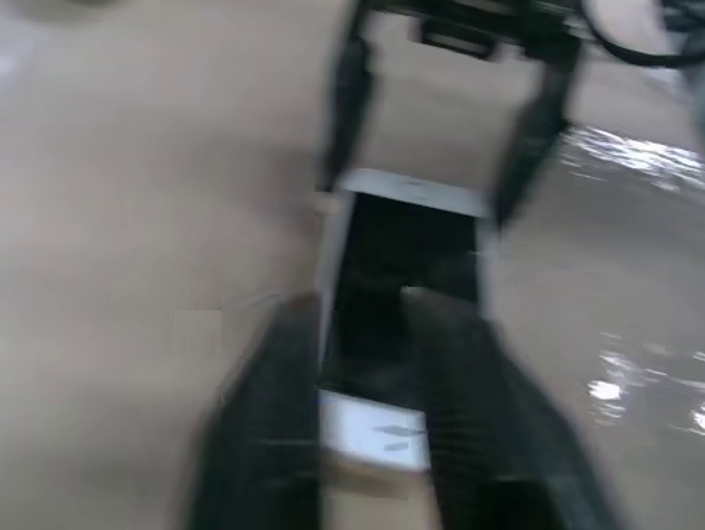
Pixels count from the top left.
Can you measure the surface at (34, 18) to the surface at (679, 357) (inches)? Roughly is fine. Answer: 13 inches.
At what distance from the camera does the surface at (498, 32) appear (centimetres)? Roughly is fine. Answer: 21 centimetres.
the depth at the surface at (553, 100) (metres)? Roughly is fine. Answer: 0.20 metres.
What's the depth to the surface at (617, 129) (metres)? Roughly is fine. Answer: 0.32 metres.
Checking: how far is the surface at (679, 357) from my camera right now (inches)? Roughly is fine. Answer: 9 inches.
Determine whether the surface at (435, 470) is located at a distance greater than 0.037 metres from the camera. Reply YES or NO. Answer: YES.
